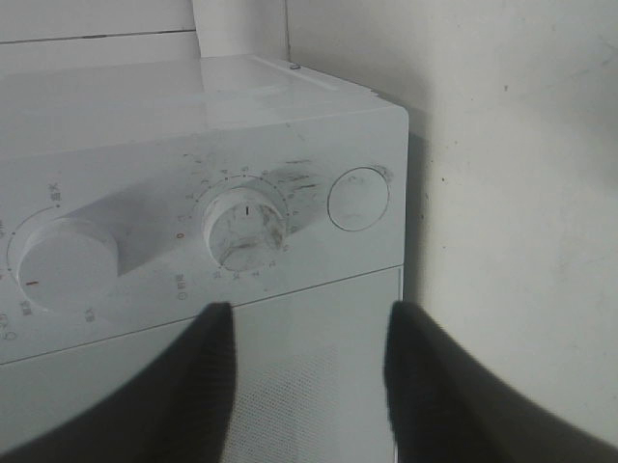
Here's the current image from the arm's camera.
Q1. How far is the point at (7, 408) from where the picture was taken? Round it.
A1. Looks like 23 centimetres.

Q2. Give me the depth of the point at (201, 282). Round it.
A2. I'd estimate 24 centimetres.

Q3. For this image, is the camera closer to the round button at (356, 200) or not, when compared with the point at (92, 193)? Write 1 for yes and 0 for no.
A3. 0

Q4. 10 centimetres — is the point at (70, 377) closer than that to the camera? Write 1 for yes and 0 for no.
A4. 0

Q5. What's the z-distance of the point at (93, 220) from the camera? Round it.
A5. Approximately 21 centimetres.

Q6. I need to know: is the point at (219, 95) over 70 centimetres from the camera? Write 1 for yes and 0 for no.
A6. 0

